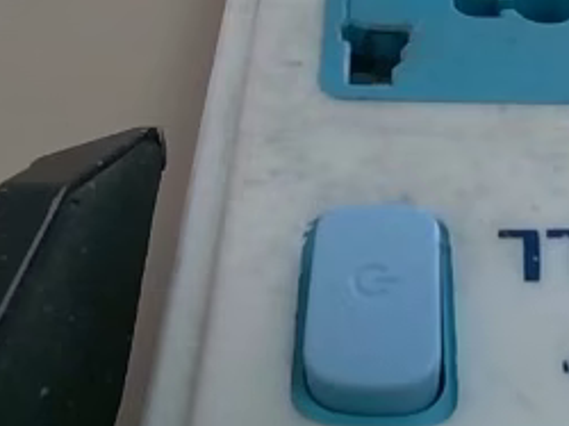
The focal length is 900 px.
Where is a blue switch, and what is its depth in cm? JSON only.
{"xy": [376, 308], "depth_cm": 7.1}
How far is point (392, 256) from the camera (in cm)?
7.5
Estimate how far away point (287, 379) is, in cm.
7.0
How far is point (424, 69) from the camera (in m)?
0.095
